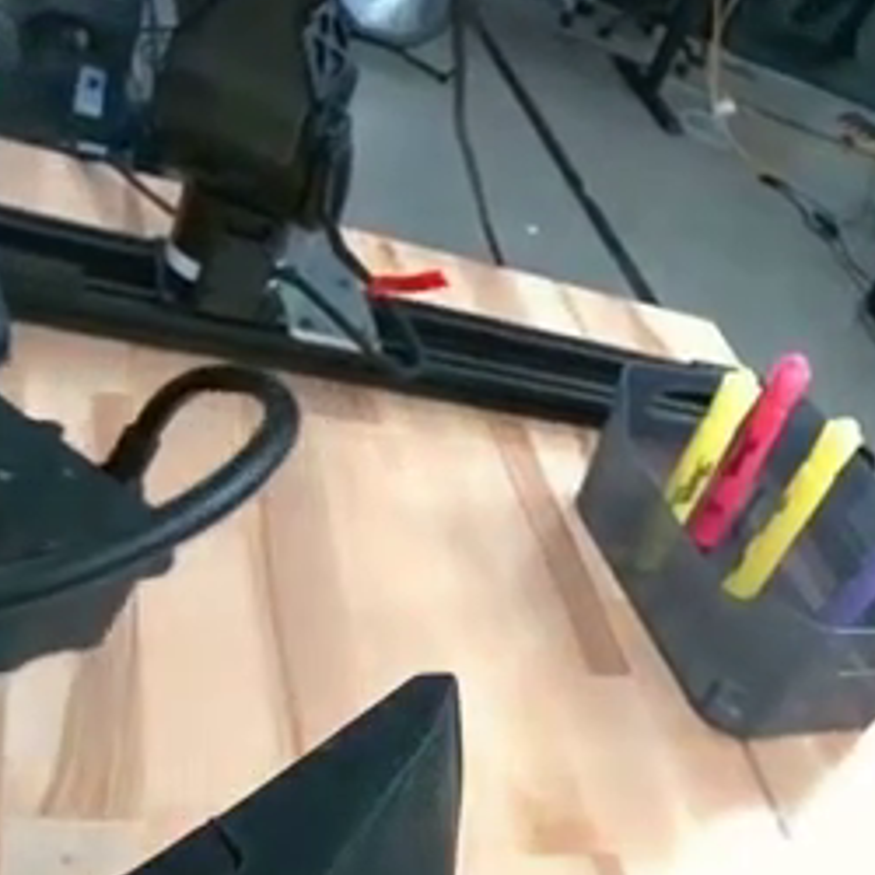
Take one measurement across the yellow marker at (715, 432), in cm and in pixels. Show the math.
Physical size ≈ 7.8 cm
Edges: (673, 511), (748, 373)
Size in pixels = √((748 - 673)² + (511 - 373)²) = 157 px
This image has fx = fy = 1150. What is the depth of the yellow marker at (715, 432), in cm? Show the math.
Depth = focal length × physical size / size in pixels = 1150 × 7.8 / 157 = 57.1 cm
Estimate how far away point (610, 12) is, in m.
4.800
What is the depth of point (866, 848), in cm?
51.8
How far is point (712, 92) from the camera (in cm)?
503.5
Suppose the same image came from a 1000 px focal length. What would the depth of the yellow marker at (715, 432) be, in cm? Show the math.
Depth = focal length × physical size / size in pixels = 1000 × 7.8 / 157 = 49.7 cm
